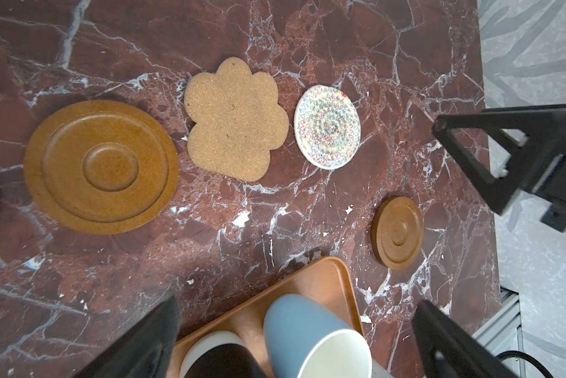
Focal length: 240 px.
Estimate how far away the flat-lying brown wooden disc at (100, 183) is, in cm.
19.5
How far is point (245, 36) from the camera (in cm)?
28.1
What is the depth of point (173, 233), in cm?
24.7
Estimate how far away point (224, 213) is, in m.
0.27
